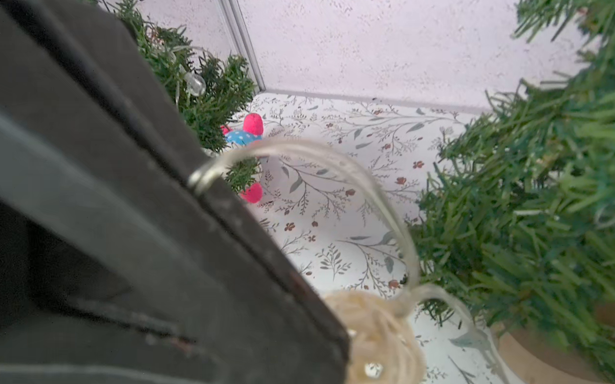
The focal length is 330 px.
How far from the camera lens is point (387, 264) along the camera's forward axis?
1.330ft

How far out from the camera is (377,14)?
2.074ft

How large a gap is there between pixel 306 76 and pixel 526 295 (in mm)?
748

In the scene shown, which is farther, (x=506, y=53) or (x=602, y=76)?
(x=506, y=53)

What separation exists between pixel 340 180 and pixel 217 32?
53.7 centimetres

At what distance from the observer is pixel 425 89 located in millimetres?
659

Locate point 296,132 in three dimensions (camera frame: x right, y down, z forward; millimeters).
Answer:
(-27, -115, 692)

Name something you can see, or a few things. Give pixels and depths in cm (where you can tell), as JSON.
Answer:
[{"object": "brown pot", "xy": [560, 373], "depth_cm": 25.0}, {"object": "string light", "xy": [378, 367]}]

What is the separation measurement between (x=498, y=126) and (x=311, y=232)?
0.31m

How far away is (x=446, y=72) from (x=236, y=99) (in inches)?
17.05

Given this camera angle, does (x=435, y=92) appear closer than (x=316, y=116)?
Yes

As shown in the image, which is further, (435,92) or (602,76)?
(435,92)

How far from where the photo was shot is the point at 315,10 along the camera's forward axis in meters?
0.70

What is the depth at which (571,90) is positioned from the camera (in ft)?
0.57

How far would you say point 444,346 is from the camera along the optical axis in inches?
12.72

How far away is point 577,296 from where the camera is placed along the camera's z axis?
0.15 meters

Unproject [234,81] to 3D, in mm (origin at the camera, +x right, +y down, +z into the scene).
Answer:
(-77, -107, 341)

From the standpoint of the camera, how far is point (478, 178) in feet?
0.65
